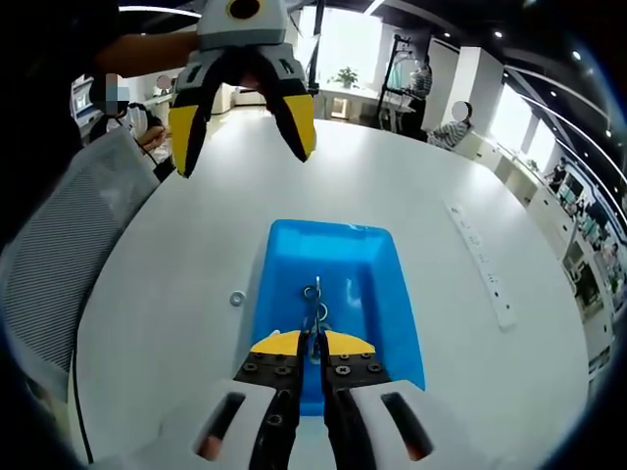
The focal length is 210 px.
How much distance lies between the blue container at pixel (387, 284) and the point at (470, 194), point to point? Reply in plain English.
The blue container at pixel (387, 284) and the point at (470, 194) are 46.5 centimeters apart.

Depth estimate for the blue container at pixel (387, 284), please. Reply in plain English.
The z-distance from the camera to the blue container at pixel (387, 284) is 18.9 centimeters.

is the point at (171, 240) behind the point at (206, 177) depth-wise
No.

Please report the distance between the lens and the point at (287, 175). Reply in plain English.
The point at (287, 175) appears at a camera distance of 36.2 centimeters.

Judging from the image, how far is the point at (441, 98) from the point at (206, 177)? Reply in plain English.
The distance separating the point at (441, 98) and the point at (206, 177) is roughly 444.2 centimeters.

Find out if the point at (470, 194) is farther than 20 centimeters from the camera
Yes.

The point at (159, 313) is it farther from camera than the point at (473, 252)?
No.

